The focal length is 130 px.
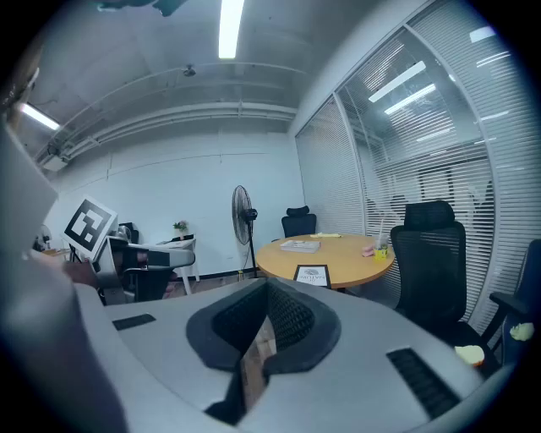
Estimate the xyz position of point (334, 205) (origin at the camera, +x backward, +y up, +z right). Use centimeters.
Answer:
(-147.1, 10.9, 79.1)

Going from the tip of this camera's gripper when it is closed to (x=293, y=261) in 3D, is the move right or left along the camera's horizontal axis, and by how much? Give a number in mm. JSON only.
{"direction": "right", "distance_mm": 145}

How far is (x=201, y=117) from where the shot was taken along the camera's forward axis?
5.285 feet

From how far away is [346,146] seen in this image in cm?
116.3

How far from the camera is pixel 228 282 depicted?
1.80 metres

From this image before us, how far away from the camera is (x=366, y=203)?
41.86 inches

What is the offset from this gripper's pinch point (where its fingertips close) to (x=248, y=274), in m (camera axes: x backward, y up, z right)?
(-1.888, -0.955, -0.357)

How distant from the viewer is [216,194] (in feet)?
6.54

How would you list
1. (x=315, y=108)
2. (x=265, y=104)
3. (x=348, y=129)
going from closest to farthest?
1. (x=348, y=129)
2. (x=315, y=108)
3. (x=265, y=104)

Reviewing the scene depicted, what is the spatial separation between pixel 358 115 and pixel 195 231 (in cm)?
262.7

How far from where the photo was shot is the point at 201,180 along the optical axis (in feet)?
6.36

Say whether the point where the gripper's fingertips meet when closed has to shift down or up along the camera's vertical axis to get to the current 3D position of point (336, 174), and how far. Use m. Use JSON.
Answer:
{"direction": "up", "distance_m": 0.518}

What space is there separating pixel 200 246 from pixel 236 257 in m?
0.61

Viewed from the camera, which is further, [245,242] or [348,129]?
[245,242]

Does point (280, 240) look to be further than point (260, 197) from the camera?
No

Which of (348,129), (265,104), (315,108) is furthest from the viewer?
(265,104)

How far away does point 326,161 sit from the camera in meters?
1.49

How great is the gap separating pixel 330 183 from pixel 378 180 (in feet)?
2.05

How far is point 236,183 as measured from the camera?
2068mm

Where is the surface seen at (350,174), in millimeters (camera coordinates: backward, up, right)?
(-1185, 414, 846)

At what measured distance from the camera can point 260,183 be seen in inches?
84.85

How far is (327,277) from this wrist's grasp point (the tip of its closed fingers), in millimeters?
494

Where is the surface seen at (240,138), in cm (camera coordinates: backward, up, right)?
(-211.2, 138.7, -54.0)

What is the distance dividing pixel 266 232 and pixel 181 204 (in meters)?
1.51

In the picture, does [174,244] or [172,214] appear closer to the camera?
[174,244]

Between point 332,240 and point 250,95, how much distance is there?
278.0 centimetres

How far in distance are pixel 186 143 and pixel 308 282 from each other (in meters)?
2.66
